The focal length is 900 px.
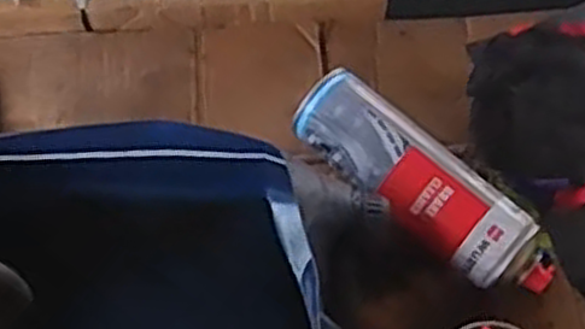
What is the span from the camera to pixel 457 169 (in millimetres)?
661

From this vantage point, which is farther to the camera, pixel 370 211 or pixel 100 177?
pixel 100 177

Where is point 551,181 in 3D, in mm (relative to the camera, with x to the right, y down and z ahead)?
(210, 14, 714)

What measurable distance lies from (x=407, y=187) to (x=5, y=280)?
1.215 feet

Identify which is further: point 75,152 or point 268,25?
point 268,25

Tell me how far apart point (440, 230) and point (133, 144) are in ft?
0.758

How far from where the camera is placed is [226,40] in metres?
0.776

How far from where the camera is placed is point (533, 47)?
74.8cm

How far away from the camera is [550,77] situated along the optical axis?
0.735 metres

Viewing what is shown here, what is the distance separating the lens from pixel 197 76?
2.531 feet

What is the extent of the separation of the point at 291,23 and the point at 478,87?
170mm

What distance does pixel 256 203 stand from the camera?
0.701 m

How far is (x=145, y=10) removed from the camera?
2.513ft

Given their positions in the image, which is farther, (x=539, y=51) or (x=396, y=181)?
(x=539, y=51)

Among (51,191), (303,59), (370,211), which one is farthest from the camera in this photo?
(303,59)

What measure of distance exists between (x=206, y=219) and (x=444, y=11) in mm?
286

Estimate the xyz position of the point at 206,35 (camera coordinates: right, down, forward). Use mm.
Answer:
(-74, -112, 779)

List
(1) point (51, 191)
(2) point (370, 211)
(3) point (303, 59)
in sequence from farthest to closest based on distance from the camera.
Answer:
(3) point (303, 59)
(1) point (51, 191)
(2) point (370, 211)

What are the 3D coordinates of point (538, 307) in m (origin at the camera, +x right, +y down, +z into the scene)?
(0.189, 0.110, 0.679)

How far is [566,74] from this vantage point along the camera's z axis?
73.2 cm

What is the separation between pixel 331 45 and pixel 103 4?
19.6 centimetres

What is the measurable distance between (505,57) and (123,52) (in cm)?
32.6

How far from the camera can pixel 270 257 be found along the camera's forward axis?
691 mm
